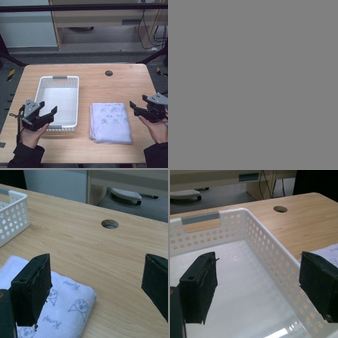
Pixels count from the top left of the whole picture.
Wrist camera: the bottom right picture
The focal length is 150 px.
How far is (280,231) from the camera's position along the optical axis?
432mm

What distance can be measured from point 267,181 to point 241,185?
2.641 feet

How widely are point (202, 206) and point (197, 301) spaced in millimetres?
1812

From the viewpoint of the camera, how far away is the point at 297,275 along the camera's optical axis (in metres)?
0.23

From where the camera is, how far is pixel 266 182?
1.58m

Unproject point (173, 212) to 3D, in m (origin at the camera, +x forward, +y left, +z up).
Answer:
(1.546, 0.850, 0.441)

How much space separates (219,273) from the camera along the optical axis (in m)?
0.30

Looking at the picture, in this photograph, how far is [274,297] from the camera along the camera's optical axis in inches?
10.79

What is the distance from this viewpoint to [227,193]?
199.9 centimetres

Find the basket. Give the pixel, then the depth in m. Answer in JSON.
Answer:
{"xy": [199, 233], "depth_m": 0.322}

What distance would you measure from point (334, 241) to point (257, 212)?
0.24m

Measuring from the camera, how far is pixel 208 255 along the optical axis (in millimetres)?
90

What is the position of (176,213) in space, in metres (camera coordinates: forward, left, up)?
(1.533, 0.820, 0.422)

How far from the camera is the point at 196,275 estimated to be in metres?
0.07

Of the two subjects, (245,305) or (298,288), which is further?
(245,305)

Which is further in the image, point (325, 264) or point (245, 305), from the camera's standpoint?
point (245, 305)

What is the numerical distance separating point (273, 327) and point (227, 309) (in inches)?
3.04
